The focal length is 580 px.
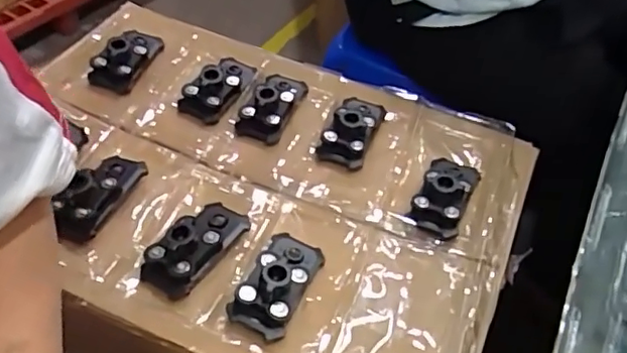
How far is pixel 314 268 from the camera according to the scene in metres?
0.538

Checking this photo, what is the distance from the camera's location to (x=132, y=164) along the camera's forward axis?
1.962 feet

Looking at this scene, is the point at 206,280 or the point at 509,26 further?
the point at 509,26

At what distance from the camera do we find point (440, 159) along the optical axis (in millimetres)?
644

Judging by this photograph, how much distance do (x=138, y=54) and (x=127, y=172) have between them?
18.7 centimetres

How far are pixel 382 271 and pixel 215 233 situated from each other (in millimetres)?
162

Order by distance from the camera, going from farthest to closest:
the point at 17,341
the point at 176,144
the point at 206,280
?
the point at 176,144, the point at 206,280, the point at 17,341

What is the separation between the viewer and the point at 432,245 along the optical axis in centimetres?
56.7

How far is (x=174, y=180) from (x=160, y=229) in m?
0.067

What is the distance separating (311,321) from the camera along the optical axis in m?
0.500

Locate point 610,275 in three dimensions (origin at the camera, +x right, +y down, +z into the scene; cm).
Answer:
(15.7, 5.3, 30.7)

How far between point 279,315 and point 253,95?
0.273 metres

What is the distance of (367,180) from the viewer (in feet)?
2.058

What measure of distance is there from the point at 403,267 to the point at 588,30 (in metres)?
0.541

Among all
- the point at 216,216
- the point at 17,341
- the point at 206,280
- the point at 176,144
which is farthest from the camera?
the point at 176,144

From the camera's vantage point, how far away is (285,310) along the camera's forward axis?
48.2cm

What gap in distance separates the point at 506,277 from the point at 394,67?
0.525m

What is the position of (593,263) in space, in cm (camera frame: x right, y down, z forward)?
(15.6, 4.9, 32.5)

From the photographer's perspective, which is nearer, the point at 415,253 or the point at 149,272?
the point at 149,272

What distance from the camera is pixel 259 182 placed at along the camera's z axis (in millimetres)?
619

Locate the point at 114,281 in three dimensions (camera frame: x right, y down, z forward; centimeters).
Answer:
(-17.1, 9.0, 49.9)

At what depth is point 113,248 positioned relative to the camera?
0.651m

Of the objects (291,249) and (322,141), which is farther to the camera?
(322,141)
